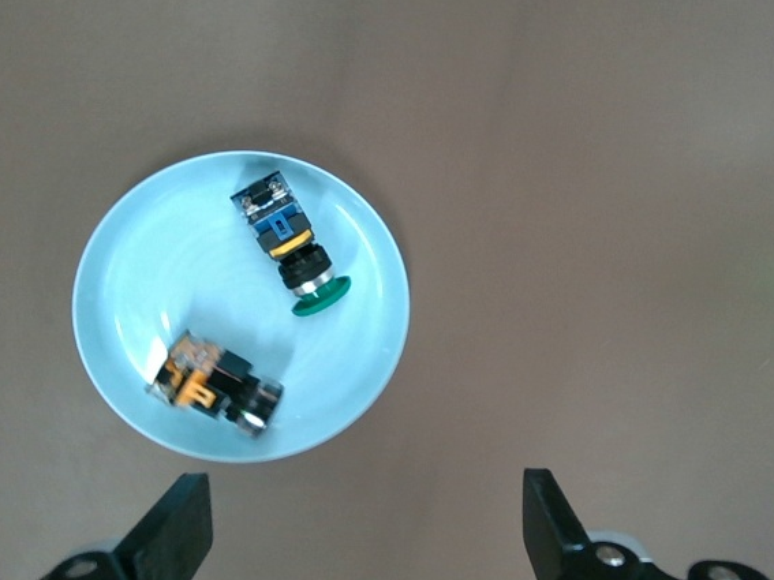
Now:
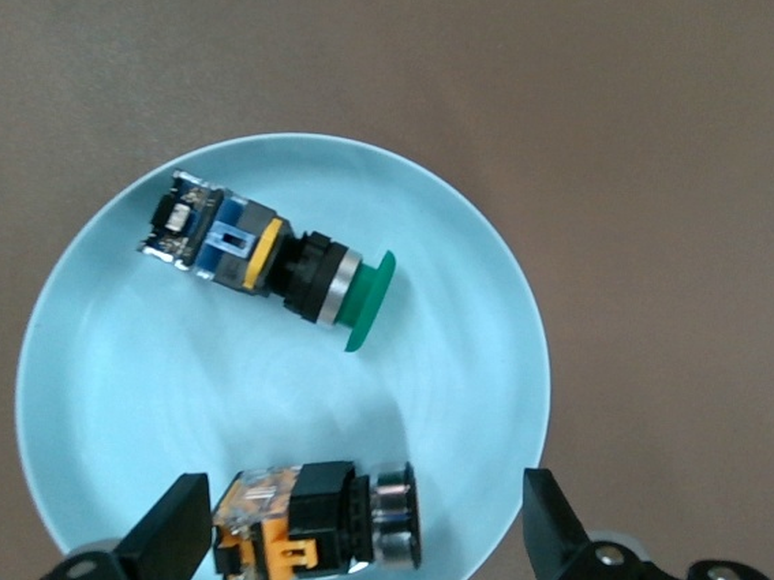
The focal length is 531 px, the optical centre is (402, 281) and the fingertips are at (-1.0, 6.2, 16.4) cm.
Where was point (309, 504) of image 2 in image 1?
[223, 376]
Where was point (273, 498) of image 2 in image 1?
[204, 359]
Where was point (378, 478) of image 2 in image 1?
[264, 385]
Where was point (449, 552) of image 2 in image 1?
[269, 439]
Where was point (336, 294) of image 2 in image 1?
[309, 287]
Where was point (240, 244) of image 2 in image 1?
[282, 231]
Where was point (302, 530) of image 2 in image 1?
[212, 386]
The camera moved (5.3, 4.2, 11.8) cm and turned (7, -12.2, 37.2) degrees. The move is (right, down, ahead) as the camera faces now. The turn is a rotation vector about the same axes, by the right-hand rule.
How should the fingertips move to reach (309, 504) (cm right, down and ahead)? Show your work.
Same point in image 1: (223, 376)
Lens distortion: small
With the camera's turn undone = (223, 376) rotated by (-7, 12.2, -37.2) degrees = (444, 492)
Parallax in x = 444 - 309 = 135 px
Pixels from centre = 444 - 402 = 42 px
Depth = (focal length * move right - pixels from centre * move ahead) / parallax = (531 * 5.3 - 42 * 11.8) / 135 = (2814.3 - 495.6) / 135 = 2318.7 / 135 = 17.2 cm
Right of the camera = (x - centre x) * depth / focal length = (309 - 402) * 17.2 / 531 = -3.0 cm
Down from the camera = (y - centre y) * depth / focal length = (504 - 281) * 17.2 / 531 = 7.2 cm
From the fingertips = (right, down, depth) - fingertips = (-3.0, 7.2, 17.2) - (-1.0, 6.2, 16.4) = (-2.0, 1.0, 0.8) cm
Between the fingers? maybe
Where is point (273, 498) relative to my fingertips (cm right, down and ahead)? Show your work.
Same point in image 1: (204, 359)
Lens distortion: small
With the camera's turn undone = (204, 359) rotated by (-7, 12.2, -37.2) degrees = (418, 487)
Parallax in x = 418 - 273 = 145 px
Pixels from centre = 418 - 402 = 16 px
Depth = (focal length * move right - pixels from centre * move ahead) / parallax = (531 * 5.3 - 16 * 11.8) / 145 = (2814.3 - 188.8) / 145 = 2625.5 / 145 = 18.1 cm
Right of the camera = (x - centre x) * depth / focal length = (273 - 402) * 18.1 / 531 = -4.4 cm
Down from the camera = (y - centre y) * depth / focal length = (498 - 281) * 18.1 / 531 = 7.4 cm
From the fingertips = (right, down, depth) - fingertips = (-4.4, 7.4, 18.1) - (-1.0, 6.2, 16.4) = (-3.4, 1.2, 1.7) cm
Between the fingers? no
